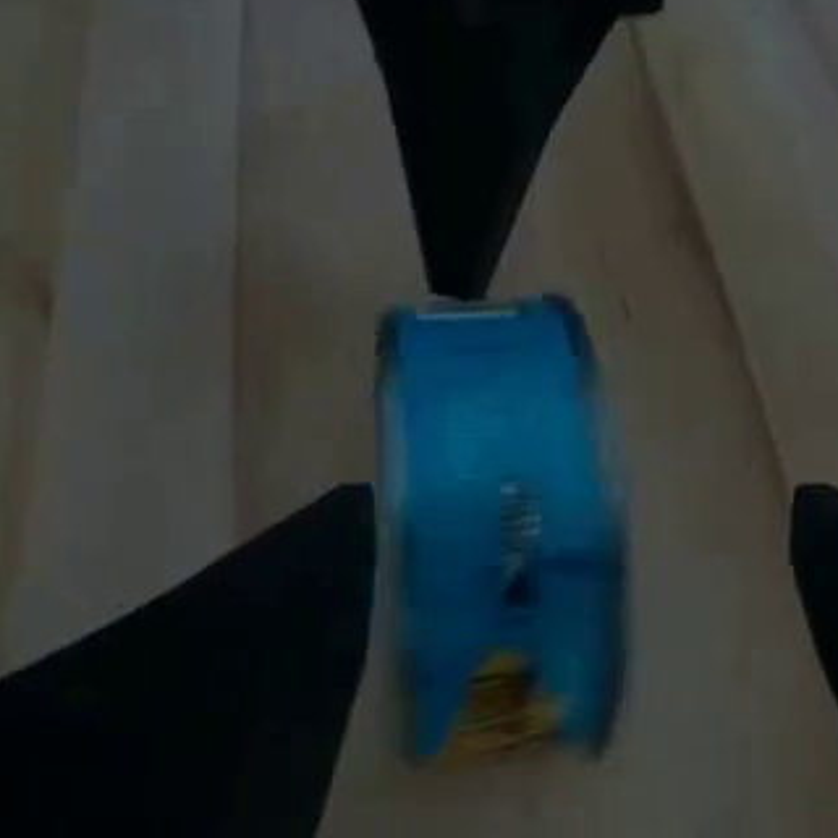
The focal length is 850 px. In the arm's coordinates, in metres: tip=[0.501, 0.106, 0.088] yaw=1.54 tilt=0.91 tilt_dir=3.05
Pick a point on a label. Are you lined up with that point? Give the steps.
Label: at (488, 543)
Going straight down, the gripper lands at: (575, 549)
Offset right in the picture ≈ -0.012 m
Offset up in the picture ≈ 0.001 m
Picture right, in the arm's axes = (cos(yaw), sin(yaw)) = (cos(1.54), sin(1.54)) = (0.031, 1.000)
Picture up, in the arm's axes = (-sin(yaw), cos(yaw)) = (-1.000, 0.031)
Move = offset right × picture right + offset up × picture up = -0.012 × (0.031, 1.000) + 0.001 × (-1.000, 0.031) = (-0.001, -0.012) m
Goal = tip + move = (0.501, 0.106) + (-0.001, -0.012) = (0.500, 0.094) m
Length of the move = √((-0.001)² + (-0.012)²) = 0.012 m
Lined up (within 0.02 m)? 0.012 < 0.02, so yes
